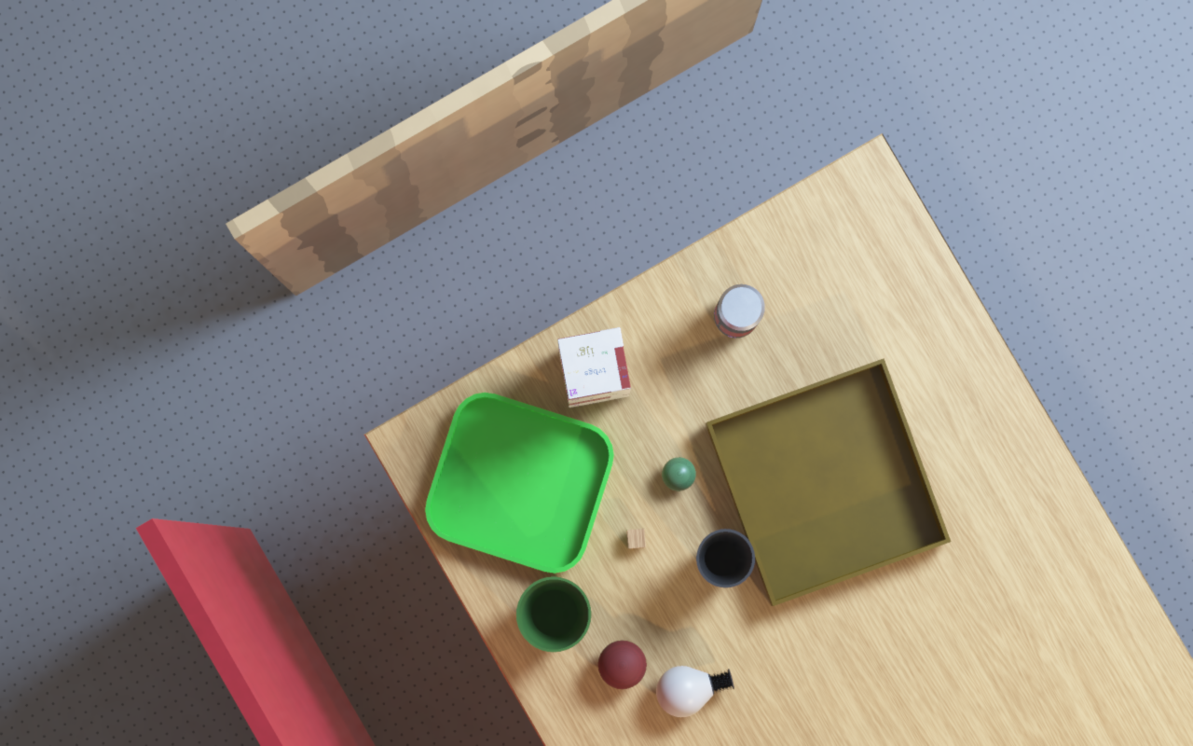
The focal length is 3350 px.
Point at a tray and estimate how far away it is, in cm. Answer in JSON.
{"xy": [828, 482], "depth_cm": 391.4}
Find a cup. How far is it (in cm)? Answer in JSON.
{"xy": [554, 614], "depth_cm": 390.3}
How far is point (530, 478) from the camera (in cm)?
391.3
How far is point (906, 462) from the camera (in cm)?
391.6
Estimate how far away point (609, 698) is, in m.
3.90
